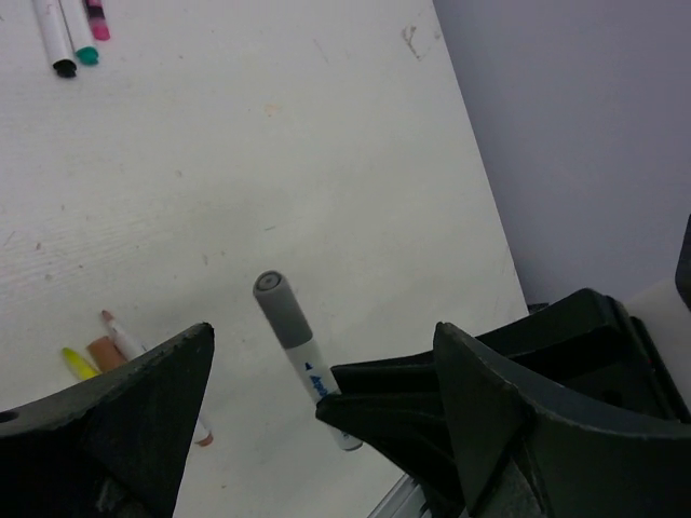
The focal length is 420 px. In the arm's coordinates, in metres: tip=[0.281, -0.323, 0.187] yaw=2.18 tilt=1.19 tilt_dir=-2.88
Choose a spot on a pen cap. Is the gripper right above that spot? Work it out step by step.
Pen cap: pixel (274, 296)
Going straight down, the gripper lands at: (309, 333)
Gap right in the picture ≈ -0.021 m
Gap up in the picture ≈ 0.011 m
Picture right, in the arm's axes = (cos(yaw), sin(yaw)) = (cos(2.18), sin(2.18)) = (-0.572, 0.820)
Picture up, in the arm's axes = (-sin(yaw), cos(yaw)) = (-0.820, -0.572)
Move = gap right · picture right + gap up · picture up = -0.021 · (-0.572, 0.820) + 0.011 · (-0.820, -0.572) = (0.003, -0.024) m
New position = tip + move = (0.281, -0.323) + (0.003, -0.024) = (0.284, -0.347) m
Length of the move = √(0.003² + (-0.024)²) = 0.024 m
Lined up (within 0.02 m)? 0.024 ≥ 0.02, so no
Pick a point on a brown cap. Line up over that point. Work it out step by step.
Brown cap: pixel (109, 358)
Going straight down, the gripper lands at: (309, 333)
Gap right in the picture ≈ -0.032 m
Gap up in the picture ≈ -0.011 m
Picture right, in the arm's axes = (cos(yaw), sin(yaw)) = (cos(2.18), sin(2.18)) = (-0.572, 0.820)
Picture up, in the arm's axes = (-sin(yaw), cos(yaw)) = (-0.820, -0.572)
Move = gap right · picture right + gap up · picture up = -0.032 · (-0.572, 0.820) + (-0.011) · (-0.820, -0.572) = (0.027, -0.020) m
New position = tip + move = (0.281, -0.323) + (0.027, -0.020) = (0.308, -0.343) m
Length of the move = √(0.027² + (-0.020)²) = 0.034 m
Already lined up (within 0.02 m)? 0.034 ≥ 0.02, so no
